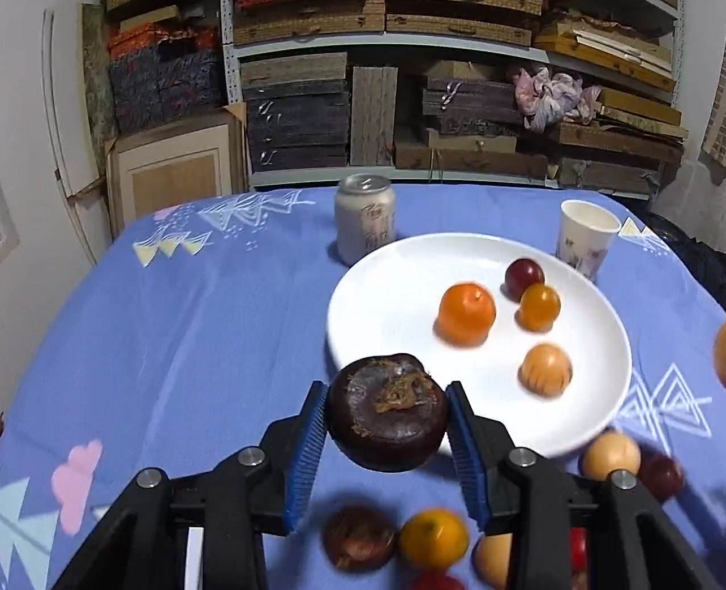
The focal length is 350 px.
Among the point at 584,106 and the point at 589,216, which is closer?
the point at 589,216

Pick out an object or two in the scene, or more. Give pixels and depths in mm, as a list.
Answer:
- dark mangosteen (388,411): 102 mm

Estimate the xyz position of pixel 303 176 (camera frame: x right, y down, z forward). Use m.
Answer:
(-0.238, -0.460, 1.294)

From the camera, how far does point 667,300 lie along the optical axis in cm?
31.0

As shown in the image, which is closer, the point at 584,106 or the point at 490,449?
the point at 490,449

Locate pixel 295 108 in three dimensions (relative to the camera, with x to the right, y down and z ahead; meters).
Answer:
(-0.255, -0.683, 1.133)

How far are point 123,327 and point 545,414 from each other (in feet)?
1.329

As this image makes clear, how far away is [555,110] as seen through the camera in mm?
964

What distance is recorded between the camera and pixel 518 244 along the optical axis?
346 millimetres

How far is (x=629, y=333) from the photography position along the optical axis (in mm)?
278

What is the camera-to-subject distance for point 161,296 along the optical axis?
349 mm

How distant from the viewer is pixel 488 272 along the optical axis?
13.71 inches

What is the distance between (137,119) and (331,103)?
85.5cm

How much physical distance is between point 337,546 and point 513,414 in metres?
0.148

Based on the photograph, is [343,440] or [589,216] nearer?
[343,440]

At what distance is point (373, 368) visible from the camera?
0.113 metres

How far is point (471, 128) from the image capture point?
3.751 feet

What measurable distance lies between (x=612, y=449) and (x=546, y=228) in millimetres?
347
